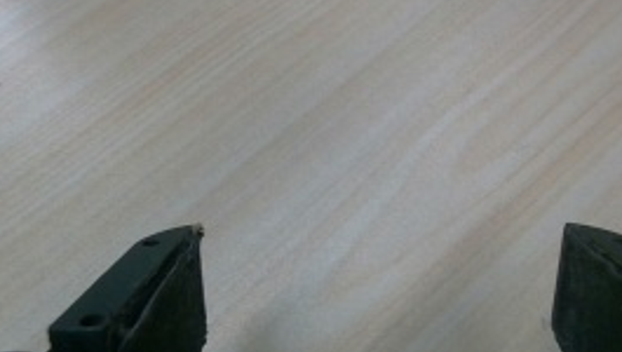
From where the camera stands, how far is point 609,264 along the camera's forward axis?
0.075 meters

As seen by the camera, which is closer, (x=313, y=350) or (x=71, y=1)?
(x=313, y=350)

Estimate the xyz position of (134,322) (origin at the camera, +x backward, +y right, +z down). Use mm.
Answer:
(-70, -24, 20)

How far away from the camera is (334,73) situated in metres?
0.158

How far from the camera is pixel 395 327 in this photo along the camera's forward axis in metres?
0.118

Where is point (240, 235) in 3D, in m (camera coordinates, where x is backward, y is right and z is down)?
(-0.133, -0.018, 0.016)

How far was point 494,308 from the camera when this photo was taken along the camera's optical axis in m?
0.118

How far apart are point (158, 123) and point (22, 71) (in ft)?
0.169

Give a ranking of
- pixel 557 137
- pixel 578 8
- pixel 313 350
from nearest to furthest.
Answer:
pixel 313 350 → pixel 557 137 → pixel 578 8

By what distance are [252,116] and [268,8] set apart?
0.142ft

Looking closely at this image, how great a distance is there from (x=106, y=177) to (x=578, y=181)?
5.09 inches

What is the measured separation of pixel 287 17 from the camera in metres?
0.170

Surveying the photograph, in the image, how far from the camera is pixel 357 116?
0.489 feet

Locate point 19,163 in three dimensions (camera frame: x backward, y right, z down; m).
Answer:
(-0.151, -0.083, -0.003)

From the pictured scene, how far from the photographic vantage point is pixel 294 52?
0.163 metres

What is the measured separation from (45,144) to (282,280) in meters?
0.083

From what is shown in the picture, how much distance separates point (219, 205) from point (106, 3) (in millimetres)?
90

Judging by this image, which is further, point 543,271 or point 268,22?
point 268,22

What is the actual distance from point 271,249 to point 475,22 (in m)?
0.098

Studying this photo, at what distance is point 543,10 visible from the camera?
16.3 centimetres

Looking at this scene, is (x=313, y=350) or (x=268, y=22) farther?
(x=268, y=22)

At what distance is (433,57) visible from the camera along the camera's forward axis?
6.20 inches

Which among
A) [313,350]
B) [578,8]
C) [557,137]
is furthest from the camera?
[578,8]
